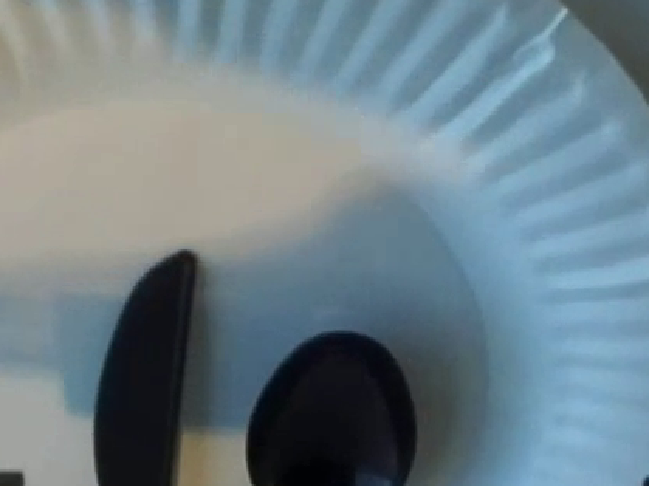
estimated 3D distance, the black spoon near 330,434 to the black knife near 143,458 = 4 cm
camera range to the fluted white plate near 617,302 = 23 cm
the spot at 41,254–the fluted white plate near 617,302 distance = 11 cm
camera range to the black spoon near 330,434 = 24 cm
